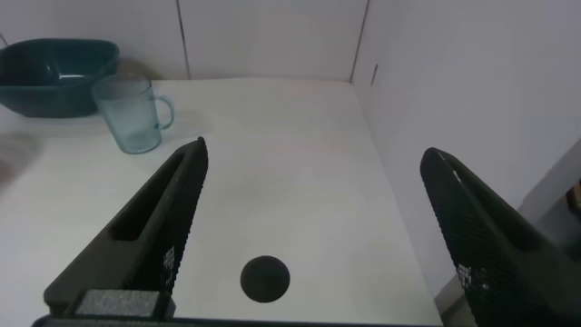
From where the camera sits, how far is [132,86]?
0.477 metres

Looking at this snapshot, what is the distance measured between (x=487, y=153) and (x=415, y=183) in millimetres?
136

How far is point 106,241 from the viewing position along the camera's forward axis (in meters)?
0.076

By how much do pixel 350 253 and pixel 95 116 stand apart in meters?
0.531

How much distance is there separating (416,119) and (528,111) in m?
0.183

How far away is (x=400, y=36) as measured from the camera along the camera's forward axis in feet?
1.561

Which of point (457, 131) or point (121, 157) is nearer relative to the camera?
point (457, 131)

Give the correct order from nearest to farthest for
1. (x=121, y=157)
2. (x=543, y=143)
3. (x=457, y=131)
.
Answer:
1. (x=543, y=143)
2. (x=457, y=131)
3. (x=121, y=157)

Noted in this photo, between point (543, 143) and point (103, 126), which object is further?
point (103, 126)

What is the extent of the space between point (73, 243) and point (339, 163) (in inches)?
15.93

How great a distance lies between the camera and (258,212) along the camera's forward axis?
0.426 meters

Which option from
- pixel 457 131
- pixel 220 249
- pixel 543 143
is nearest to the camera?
pixel 543 143

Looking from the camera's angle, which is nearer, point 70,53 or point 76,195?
point 76,195

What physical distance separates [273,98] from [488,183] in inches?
18.74

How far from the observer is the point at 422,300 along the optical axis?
347 millimetres

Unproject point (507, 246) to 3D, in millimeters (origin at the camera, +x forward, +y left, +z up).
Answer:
(78, -59, -21)

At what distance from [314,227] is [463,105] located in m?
0.235

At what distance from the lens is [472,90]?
11.95 inches

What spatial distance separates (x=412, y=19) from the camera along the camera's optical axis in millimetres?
439

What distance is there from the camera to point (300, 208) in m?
0.436

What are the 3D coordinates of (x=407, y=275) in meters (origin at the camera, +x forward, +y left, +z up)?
(0.369, -0.150, -0.137)

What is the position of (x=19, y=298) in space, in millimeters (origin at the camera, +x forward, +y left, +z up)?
(317, 291, -142)

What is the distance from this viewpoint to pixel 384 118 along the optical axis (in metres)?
0.529
